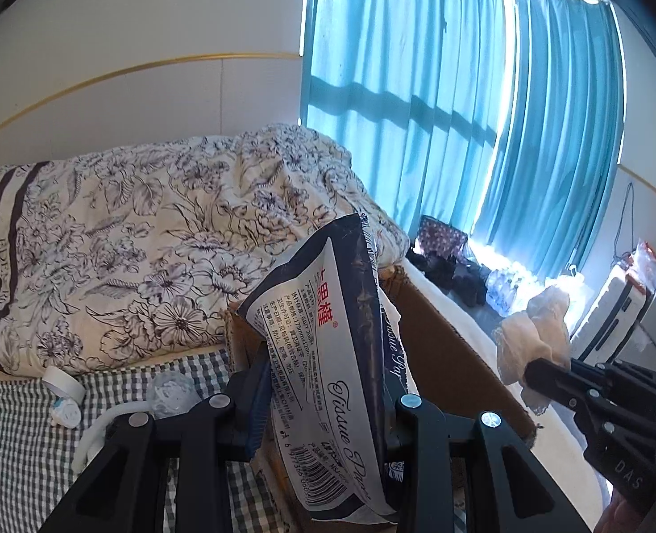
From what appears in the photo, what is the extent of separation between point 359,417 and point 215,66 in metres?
1.173

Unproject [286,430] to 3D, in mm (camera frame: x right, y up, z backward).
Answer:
(-15, -64, -93)

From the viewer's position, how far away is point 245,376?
0.088m

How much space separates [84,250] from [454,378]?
0.723m

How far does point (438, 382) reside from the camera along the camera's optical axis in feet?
0.962

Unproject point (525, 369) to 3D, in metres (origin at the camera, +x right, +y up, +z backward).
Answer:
(0.115, -0.057, -0.120)

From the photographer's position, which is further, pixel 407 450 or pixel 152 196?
pixel 152 196

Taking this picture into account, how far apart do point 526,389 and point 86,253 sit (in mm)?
724

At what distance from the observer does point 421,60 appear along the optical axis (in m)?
1.125

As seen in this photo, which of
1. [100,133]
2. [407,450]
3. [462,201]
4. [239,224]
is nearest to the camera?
[407,450]

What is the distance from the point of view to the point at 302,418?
0.288 ft

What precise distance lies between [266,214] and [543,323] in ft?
1.485

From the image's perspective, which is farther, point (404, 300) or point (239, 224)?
point (239, 224)

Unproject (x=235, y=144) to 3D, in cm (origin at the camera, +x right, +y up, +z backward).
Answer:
(-23.4, 31.7, -63.4)

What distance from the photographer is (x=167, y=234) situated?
481mm

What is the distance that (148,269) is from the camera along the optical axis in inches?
16.59

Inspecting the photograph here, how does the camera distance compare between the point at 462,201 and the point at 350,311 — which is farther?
the point at 462,201

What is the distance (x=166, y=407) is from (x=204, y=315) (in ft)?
0.555

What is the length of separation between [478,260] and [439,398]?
1.804 meters

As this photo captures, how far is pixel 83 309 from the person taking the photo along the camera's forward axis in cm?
32.9

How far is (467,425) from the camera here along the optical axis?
0.221ft

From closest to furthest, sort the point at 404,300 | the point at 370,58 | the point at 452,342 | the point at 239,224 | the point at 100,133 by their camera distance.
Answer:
1. the point at 452,342
2. the point at 404,300
3. the point at 239,224
4. the point at 100,133
5. the point at 370,58

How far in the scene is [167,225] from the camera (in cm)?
48.8
